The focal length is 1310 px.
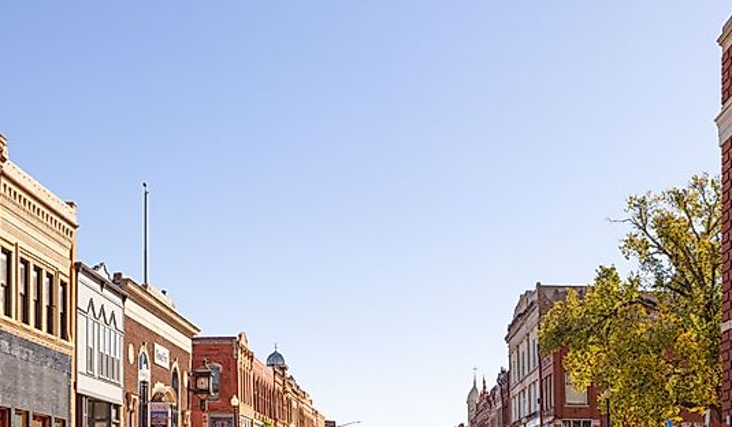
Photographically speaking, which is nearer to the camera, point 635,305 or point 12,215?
point 12,215

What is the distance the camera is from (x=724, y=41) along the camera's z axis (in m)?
41.0

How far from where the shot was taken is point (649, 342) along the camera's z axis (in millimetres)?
48342

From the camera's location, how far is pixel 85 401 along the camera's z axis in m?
49.5

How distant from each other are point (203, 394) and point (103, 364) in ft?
51.2

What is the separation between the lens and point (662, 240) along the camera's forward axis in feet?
165

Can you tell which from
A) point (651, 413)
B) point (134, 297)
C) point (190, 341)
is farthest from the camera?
point (190, 341)

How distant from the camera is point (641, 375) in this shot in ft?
158

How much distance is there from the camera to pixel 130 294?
56.8 metres

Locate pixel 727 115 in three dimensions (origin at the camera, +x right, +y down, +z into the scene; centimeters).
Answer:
(1097, -297, 3989)

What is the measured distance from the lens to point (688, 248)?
164 feet

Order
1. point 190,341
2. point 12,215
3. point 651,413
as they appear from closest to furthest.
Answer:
point 12,215 → point 651,413 → point 190,341

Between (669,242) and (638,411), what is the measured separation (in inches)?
259

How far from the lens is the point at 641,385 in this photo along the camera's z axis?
158 ft

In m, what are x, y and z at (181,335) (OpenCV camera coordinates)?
(-9.78, 6.49, 69.40)

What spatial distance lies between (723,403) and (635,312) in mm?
11235

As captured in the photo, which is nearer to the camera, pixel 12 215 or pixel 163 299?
pixel 12 215

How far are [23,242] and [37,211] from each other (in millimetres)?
1939

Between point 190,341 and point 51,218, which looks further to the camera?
point 190,341

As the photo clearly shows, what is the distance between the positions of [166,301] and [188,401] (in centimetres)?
880

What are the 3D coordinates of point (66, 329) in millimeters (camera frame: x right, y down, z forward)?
(-10673, 4120, 46713)

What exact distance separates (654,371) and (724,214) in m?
9.83

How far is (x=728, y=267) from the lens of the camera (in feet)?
129
